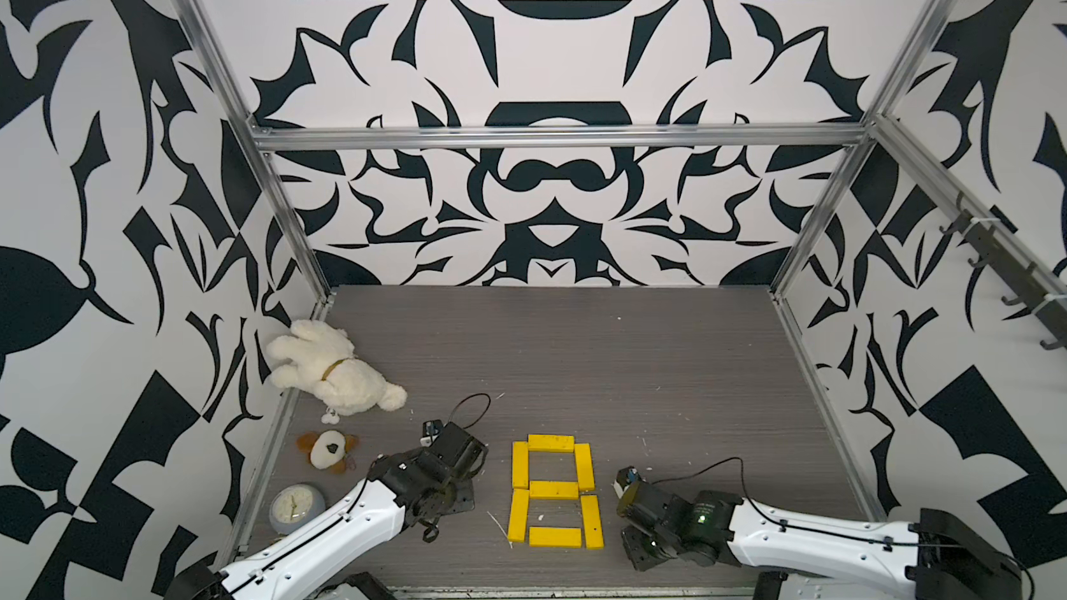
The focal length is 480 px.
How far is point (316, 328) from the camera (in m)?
1.013
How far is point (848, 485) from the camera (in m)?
0.921
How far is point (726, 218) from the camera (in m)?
1.124
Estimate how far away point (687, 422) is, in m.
0.998
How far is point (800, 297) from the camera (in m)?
1.221
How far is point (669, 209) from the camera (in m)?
1.106
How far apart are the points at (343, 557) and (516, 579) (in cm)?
39.5
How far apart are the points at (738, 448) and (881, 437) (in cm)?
26.1
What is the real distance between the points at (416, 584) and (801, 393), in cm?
88.3
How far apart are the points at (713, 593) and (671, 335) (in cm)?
57.8
